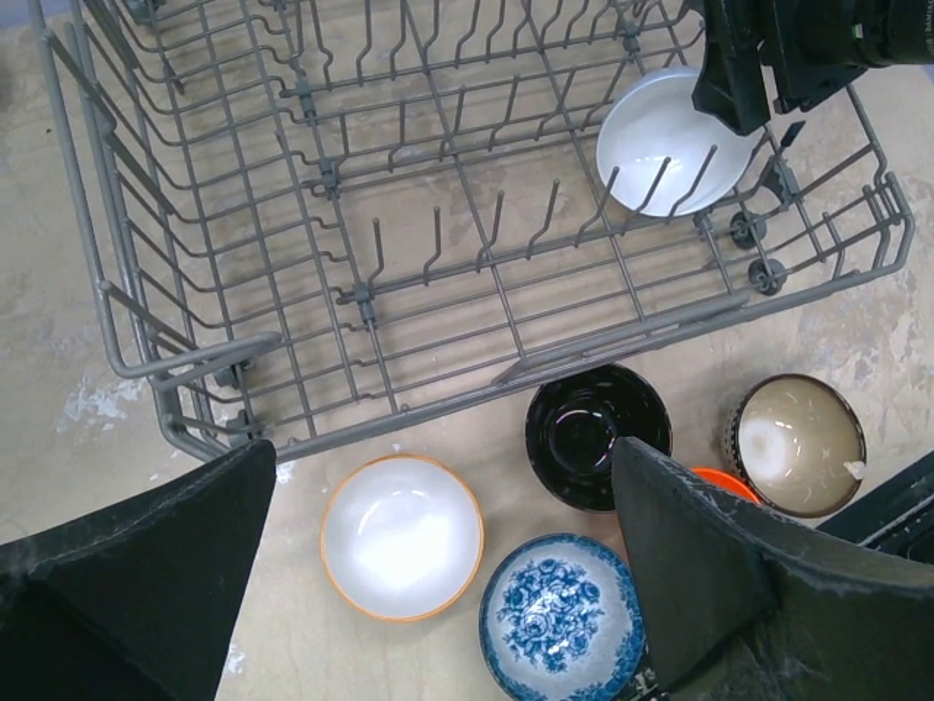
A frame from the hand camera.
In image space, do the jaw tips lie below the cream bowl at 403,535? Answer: No.
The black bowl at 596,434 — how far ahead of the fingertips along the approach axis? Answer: Approx. 7.2 inches.
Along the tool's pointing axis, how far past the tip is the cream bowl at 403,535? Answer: Approx. 4.2 inches.
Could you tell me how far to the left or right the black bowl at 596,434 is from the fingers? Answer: 4.3 inches right.
